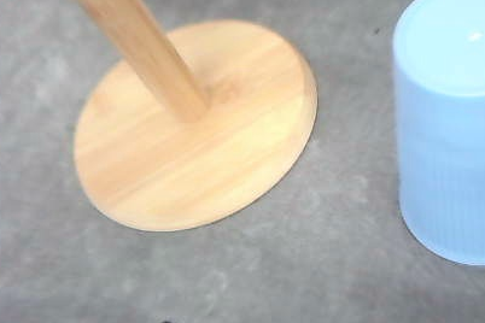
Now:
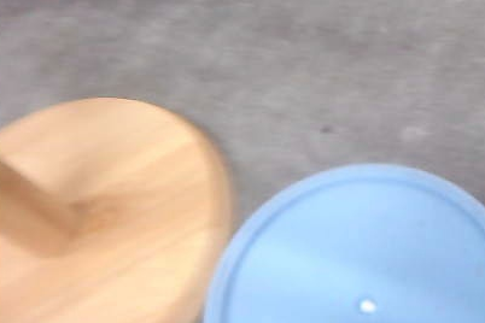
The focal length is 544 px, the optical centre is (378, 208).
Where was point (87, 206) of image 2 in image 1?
[214, 89]
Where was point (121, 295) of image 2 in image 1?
[247, 138]
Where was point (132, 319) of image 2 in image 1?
[257, 151]
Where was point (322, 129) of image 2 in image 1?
[373, 31]
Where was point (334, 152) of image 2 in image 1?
[383, 44]
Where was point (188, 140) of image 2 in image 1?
[279, 43]
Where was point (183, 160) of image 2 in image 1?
[278, 55]
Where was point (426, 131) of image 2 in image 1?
hidden
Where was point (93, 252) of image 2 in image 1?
[223, 115]
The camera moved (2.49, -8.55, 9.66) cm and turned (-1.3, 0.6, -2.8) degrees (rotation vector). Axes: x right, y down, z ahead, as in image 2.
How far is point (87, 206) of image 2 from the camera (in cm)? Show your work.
Same point in image 1: (214, 89)
Lens distortion: small
Corrected for the turn = (214, 89) rotated by (1.3, -0.6, 2.8) degrees = (213, 68)
Parallax in y = 68 - 206 = -138 px
Pixels from centre = 68 - 208 = -140 px
Depth = (focal length * move down - pixels from centre * move ahead) / parallax = (544 * (-8.55) - (-140) * 9.66) / (-138) = (-4651.2 - (-1352.4)) / (-138) = -3298.8 / (-138) = 23.9 cm
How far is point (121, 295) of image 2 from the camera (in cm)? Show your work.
Same point in image 1: (247, 138)
Lens distortion: small
Corrected for the turn = (247, 138) rotated by (1.3, -0.6, 2.8) degrees = (244, 119)
Parallax in y = 119 - 295 = -176 px
Pixels from centre = 119 - 208 = -89 px
Depth = (focal length * move down - pixels from centre * move ahead) / parallax = (544 * (-8.55) - (-89) * 9.66) / (-176) = (-4651.2 - (-859.74)) / (-176) = -3791.46 / (-176) = 21.5 cm
